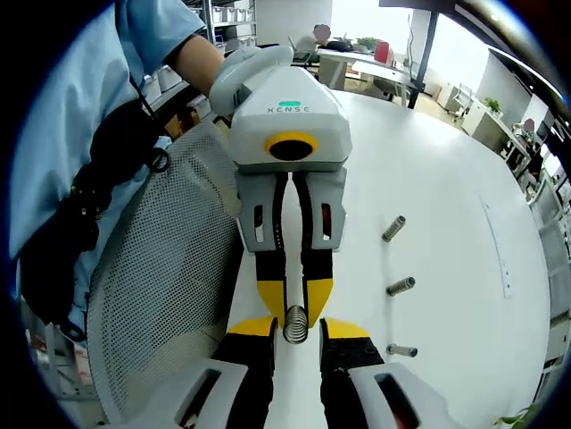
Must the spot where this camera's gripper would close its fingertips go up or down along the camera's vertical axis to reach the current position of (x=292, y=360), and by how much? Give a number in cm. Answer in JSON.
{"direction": "down", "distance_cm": 10.5}

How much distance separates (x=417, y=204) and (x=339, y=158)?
11.80 inches

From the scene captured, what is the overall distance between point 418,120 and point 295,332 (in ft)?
2.547

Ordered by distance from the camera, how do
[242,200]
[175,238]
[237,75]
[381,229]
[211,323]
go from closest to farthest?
[237,75] < [242,200] < [175,238] < [211,323] < [381,229]

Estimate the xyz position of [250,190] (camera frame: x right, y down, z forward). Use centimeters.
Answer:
(-3.2, -2.7, 13.6)

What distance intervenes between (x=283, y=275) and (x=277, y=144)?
3.68 inches

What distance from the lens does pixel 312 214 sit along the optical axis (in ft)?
0.447

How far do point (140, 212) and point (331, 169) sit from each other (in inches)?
8.39

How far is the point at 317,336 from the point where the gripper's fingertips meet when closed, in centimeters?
11.9

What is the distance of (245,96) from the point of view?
0.080 metres

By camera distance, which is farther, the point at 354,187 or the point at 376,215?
the point at 354,187

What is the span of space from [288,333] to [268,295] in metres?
0.035

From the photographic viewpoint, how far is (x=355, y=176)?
34.4 cm

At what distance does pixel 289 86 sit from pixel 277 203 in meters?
0.087

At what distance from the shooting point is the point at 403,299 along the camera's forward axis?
0.758 ft

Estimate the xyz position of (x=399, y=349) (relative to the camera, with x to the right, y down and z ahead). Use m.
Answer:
(0.134, 0.154, 0.175)

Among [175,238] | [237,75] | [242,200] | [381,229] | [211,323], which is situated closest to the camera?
[237,75]

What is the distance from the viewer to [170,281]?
0.648ft

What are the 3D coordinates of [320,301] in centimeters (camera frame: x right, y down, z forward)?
(2.1, 5.8, 13.9)

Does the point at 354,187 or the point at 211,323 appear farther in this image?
the point at 354,187

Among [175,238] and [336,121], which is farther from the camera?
[175,238]

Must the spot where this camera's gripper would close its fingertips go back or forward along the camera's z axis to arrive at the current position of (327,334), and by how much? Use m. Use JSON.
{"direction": "back", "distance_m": 0.040}

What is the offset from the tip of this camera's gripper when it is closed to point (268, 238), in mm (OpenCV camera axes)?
(-22, -54, 12)

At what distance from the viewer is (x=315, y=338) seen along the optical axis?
21.2 cm

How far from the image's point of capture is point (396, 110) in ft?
1.744

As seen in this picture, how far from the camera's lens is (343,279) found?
0.821 feet

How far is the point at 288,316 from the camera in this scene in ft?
0.465
